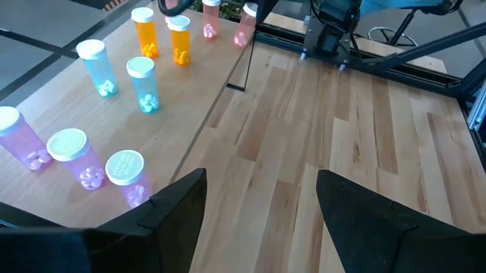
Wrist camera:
Taken left-right from the claw, the red-pink bottle near [245, 29] is located 0.010 m to the left.
Only counting the approach direction, the white cap near [140, 64] is forward of the fingertip plane by 0.162 m.
The lateral move that lines the hand up with the pink bottle near [70, 149] is 0.140 m to the left.
Moving straight along its axis, the tool tip reaches the level of the red-pink bottle near [245, 29] after 0.322 m.
Measured against the claw, the white cap near [140, 64] lies left.
The up/down offset of the white cap near [140, 64] from the tool axis, in the gripper frame, is 0.041 m up.
